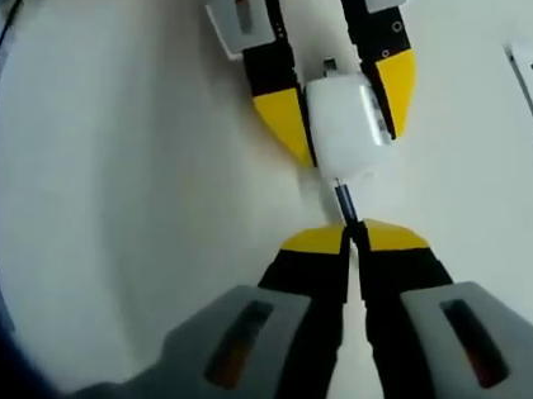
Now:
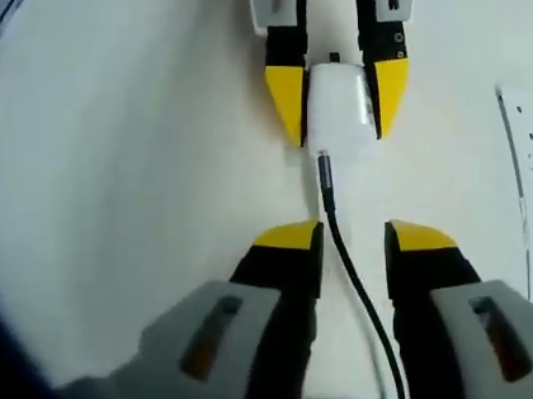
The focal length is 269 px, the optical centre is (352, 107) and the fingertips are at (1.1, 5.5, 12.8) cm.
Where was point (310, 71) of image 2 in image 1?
[305, 91]
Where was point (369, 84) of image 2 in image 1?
[375, 89]
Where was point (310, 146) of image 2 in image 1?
[324, 174]
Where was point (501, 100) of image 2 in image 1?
[514, 61]
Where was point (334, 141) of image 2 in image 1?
[348, 168]
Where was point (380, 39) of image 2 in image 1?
[376, 33]
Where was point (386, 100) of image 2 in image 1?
[395, 101]
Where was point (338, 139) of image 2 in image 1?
[352, 166]
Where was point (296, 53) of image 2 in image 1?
[283, 70]
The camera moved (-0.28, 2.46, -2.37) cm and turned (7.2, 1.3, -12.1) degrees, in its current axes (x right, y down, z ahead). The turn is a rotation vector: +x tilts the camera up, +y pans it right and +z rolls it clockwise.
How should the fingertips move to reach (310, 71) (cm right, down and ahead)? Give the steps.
In image 1: (305, 91)
Lens distortion: small
Without the rotation = (305, 91) rotated by (-7.2, -1.3, 12.1) degrees = (300, 114)
Shift in y = 114 − 71 = 43 px
Pixels from centre = 114 − 107 = 7 px
Depth = (focal length × move down − pixels from centre × move ahead) / shift = (269 × 2.46 − 7 × (-2.37)) / 43 = (661.74 − (-16.59)) / 43 = 678.33 / 43 = 15.8 cm
Right of the camera = (x − centre x) × depth / focal length = (310 − 352) × 15.8 / 269 = -2.5 cm
Down from the camera = (y − centre y) × depth / focal length = (71 − 107) × 15.8 / 269 = -2.1 cm
From the fingertips = (right, down, depth) − fingertips = (-2.5, -2.1, 15.8) − (1.1, 5.5, 12.8) = (-3.6, -7.6, 3.0) cm
If I closed now, would that point be between the fingertips? no
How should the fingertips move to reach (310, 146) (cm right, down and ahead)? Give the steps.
In image 1: (324, 174)
Lens distortion: small
Without the rotation = (324, 174) rotated by (-7.2, -1.3, 12.1) degrees = (299, 203)
Shift in y = 203 − 146 = 57 px
Pixels from centre = 203 − 107 = 96 px
Depth = (focal length × move down − pixels from centre × move ahead) / shift = (269 × 2.46 − 96 × (-2.37)) / 57 = (661.74 − (-227.52)) / 57 = 889.26 / 57 = 15.6 cm
Right of the camera = (x − centre x) × depth / focal length = (310 − 352) × 15.6 / 269 = -2.4 cm
Down from the camera = (y − centre y) × depth / focal length = (146 − 107) × 15.6 / 269 = 2.3 cm
From the fingertips = (right, down, depth) − fingertips = (-2.4, 2.3, 15.6) − (1.1, 5.5, 12.8) = (-3.5, -3.2, 2.8) cm
If I closed now, would that point be between the fingertips? no
